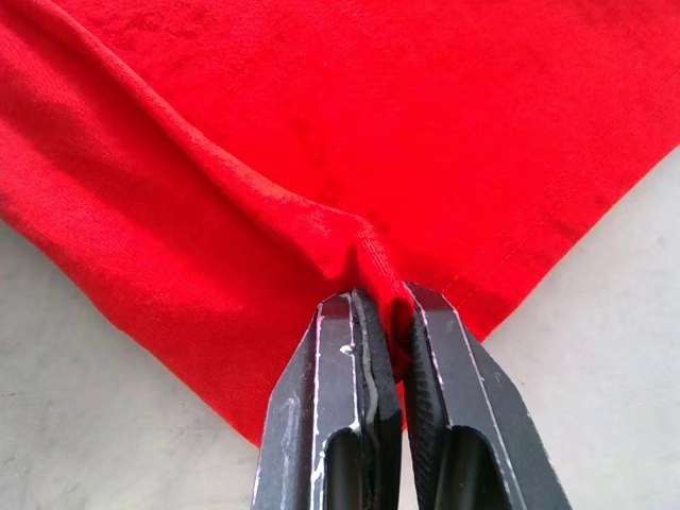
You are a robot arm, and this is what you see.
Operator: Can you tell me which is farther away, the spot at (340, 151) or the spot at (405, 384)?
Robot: spot at (340, 151)
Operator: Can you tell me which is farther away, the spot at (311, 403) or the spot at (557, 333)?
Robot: spot at (557, 333)
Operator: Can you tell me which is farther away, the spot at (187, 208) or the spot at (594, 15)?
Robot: spot at (594, 15)
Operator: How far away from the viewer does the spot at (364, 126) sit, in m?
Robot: 0.121
